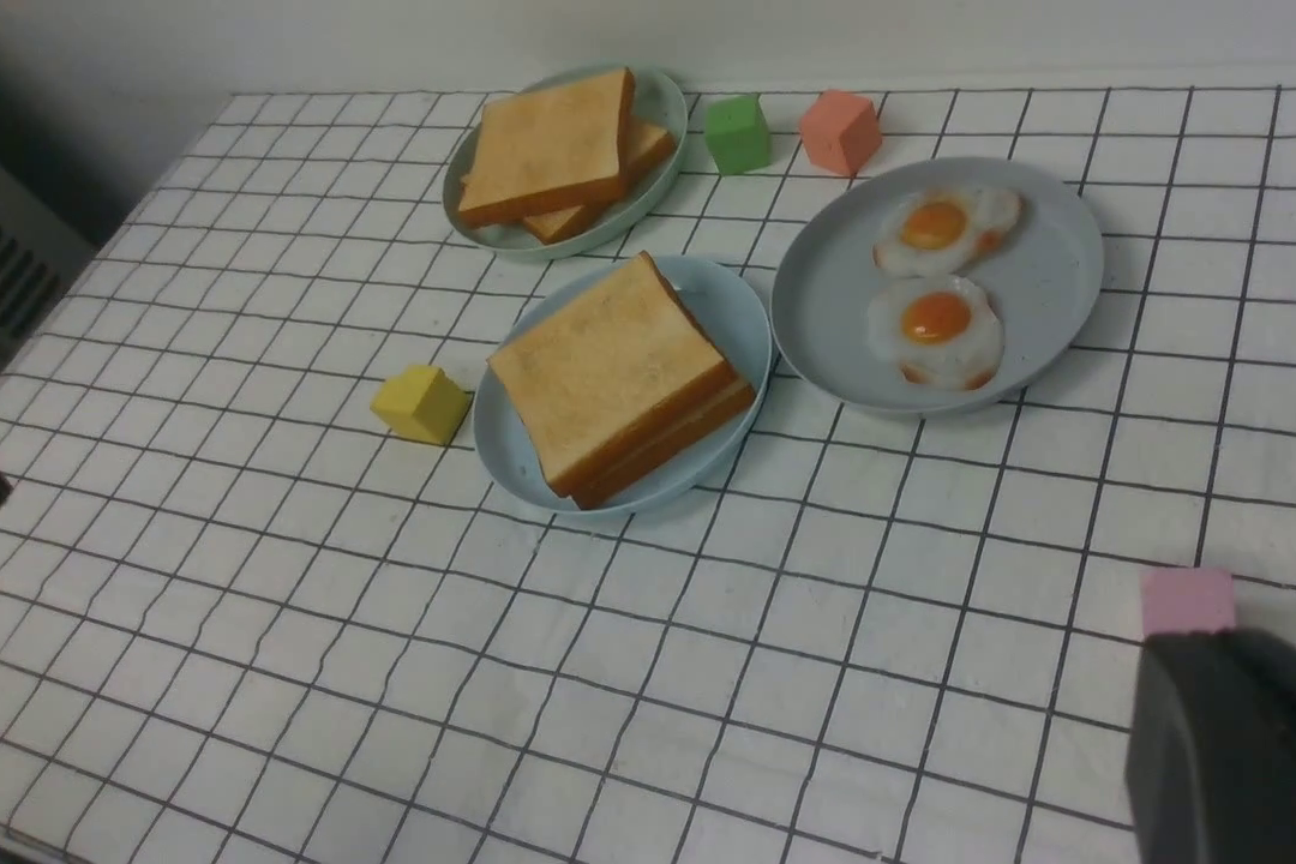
Q1. If this image loads line by line from the bottom up, which of the yellow block at (420, 403) or the pink cube at (841, 127) appears on screen first?
A) the yellow block B) the pink cube
A1. A

Q2. Sweeping the yellow block at (420, 403) away from the pink cube at (841, 127) means moving it which way in the image, left or right?
A) left B) right
A2. A

Q3. True or false: from the camera, it is false that the pink block at (1188, 595) is right of the pink cube at (841, 127)?
A) false B) true
A3. A

Q4. A robot computes the horizontal offset from the pink block at (1188, 595) to the yellow block at (420, 403) in image pixels, with x increasing rightward. Is that offset positive or negative?
A) positive B) negative
A4. B

